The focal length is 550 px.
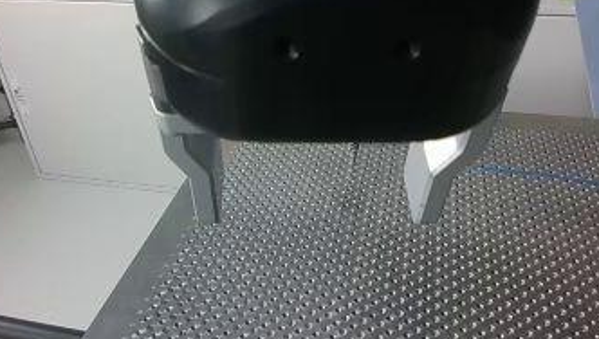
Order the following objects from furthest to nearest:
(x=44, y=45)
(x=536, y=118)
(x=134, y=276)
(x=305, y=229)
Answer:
(x=44, y=45), (x=536, y=118), (x=305, y=229), (x=134, y=276)

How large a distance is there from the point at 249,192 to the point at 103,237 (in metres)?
1.129

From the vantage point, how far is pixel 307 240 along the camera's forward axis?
2.461 ft

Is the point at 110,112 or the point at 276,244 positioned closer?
the point at 276,244

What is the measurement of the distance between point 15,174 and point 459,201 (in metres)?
1.881

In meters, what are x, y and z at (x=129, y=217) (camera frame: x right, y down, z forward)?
(-0.593, 0.166, 1.882)

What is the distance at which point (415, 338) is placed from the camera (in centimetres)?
61.5

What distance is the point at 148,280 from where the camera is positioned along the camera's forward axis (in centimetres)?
69.2

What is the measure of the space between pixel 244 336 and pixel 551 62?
1238 millimetres

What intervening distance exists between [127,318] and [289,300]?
19.5cm

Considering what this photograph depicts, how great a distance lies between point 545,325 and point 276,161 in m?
0.464

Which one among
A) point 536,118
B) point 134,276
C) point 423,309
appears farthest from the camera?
point 536,118

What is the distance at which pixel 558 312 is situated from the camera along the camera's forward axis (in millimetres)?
641

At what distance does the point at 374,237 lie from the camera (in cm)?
75.3

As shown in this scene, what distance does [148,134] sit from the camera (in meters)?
1.831

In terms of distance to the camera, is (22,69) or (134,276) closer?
(134,276)

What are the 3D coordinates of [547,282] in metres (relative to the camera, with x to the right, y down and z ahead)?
(0.302, 0.138, 0.680)

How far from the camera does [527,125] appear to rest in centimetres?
99.0

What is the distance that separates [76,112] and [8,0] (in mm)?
396

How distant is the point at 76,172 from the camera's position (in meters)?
2.010

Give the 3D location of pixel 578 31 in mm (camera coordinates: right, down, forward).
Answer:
(709, -351, 1442)

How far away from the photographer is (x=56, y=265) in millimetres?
1693

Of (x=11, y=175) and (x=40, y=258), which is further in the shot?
(x=11, y=175)
